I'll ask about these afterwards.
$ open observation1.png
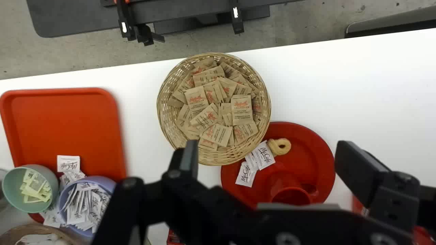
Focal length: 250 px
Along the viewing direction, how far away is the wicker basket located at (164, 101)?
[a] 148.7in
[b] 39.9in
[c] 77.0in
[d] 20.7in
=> d
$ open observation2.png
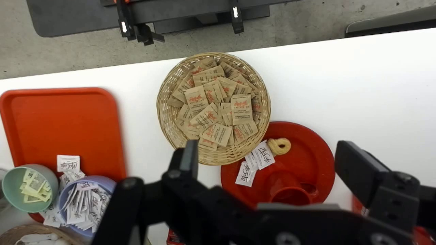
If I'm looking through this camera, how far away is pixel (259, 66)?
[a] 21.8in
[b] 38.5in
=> a
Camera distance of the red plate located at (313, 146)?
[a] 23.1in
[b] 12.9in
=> a
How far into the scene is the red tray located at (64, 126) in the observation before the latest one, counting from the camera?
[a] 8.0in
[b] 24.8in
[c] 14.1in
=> b
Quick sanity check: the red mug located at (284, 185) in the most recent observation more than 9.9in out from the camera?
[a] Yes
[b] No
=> a
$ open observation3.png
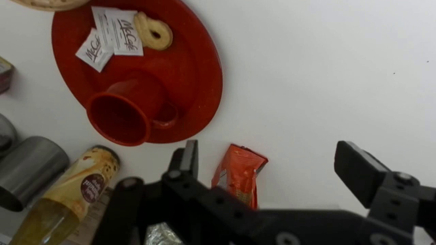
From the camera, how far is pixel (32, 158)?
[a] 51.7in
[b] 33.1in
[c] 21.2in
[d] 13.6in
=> c
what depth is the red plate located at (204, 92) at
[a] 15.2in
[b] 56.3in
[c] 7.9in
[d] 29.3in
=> a
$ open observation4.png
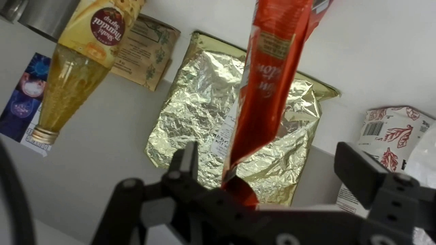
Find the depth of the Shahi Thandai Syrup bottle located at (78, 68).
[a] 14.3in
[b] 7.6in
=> a
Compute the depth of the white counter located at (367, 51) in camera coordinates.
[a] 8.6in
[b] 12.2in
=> b
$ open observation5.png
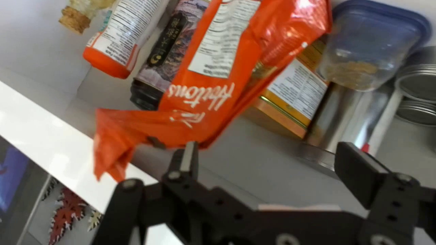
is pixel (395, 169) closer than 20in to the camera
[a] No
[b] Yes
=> b
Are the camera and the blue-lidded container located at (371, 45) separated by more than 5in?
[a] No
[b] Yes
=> b
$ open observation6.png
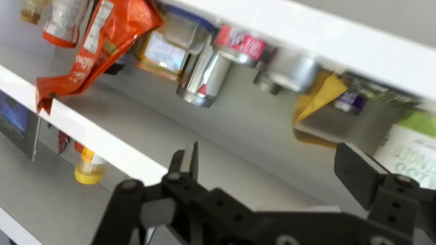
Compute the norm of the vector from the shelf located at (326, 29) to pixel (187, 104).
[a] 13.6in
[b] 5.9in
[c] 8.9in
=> a
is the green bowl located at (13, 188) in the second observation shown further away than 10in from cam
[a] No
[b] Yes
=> b
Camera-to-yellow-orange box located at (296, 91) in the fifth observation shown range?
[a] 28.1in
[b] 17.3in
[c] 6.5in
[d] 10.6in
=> d
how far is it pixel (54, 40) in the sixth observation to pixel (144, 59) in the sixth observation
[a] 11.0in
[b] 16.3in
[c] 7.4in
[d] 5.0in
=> c
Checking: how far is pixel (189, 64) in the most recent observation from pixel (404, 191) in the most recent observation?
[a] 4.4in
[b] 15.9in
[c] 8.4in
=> b
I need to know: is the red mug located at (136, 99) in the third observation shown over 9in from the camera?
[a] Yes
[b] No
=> a
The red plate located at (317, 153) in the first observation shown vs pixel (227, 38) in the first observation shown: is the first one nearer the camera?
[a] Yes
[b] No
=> a
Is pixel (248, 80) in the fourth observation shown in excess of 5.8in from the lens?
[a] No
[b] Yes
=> b
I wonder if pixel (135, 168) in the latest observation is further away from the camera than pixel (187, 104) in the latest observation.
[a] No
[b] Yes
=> a
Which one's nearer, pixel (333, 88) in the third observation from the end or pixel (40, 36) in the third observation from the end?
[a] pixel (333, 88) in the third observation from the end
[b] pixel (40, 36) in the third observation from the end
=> a
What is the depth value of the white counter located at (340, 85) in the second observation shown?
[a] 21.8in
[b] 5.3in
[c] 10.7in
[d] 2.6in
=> a
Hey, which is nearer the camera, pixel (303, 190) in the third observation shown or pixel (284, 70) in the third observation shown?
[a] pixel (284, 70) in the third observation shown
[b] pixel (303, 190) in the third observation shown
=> a
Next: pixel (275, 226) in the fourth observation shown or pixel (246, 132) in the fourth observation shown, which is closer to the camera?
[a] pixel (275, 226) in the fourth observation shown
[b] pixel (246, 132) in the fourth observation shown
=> a
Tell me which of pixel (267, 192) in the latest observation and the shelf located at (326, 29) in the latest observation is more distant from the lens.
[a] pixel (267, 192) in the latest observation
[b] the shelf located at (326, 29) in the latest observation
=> a
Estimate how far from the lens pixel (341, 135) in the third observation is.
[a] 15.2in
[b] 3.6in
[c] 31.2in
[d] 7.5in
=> a
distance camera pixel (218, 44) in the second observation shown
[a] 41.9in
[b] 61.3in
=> b
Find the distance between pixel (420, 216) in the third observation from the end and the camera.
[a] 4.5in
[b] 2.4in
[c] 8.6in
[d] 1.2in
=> a
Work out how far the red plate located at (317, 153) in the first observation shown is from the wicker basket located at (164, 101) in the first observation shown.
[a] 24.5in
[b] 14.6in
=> b
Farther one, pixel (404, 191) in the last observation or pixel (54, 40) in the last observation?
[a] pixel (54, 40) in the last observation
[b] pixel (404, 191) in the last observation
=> a
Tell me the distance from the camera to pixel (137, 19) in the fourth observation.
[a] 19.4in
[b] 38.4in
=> a
